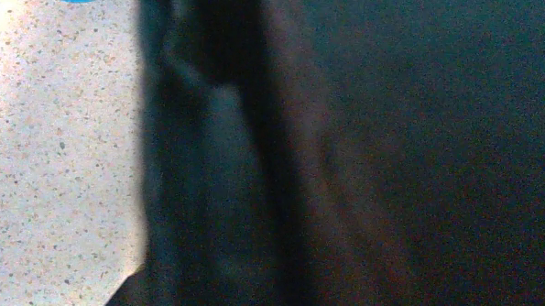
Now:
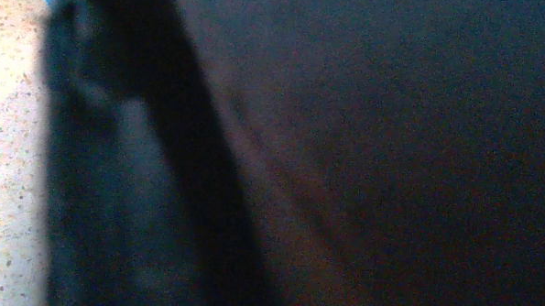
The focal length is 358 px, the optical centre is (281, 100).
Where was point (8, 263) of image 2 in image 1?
out of view
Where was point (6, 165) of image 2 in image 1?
out of view
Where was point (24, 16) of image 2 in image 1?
out of view
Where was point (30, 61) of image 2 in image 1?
out of view
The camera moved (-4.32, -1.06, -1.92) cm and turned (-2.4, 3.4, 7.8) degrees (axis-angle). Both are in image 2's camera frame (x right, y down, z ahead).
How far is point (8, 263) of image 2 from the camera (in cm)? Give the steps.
In image 1: out of view, so can't triangulate
Estimated depth ~ 26.3 cm
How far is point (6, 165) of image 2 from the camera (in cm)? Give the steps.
In image 1: out of view, so can't triangulate
Estimated depth ~ 26.1 cm
